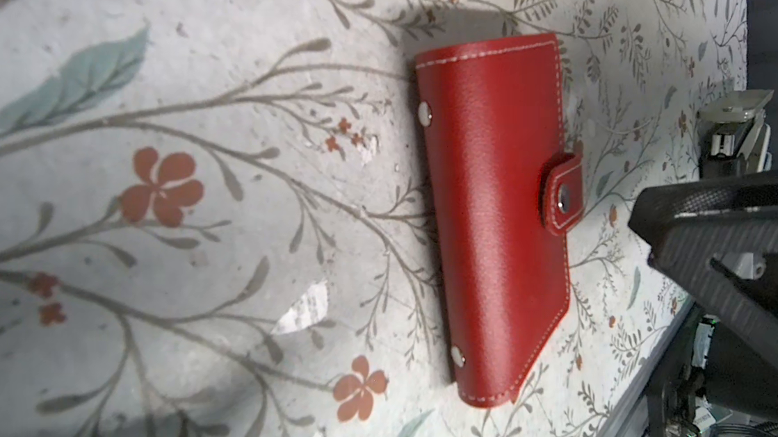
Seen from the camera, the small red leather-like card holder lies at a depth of 140 mm.
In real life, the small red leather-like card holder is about 100 mm long.
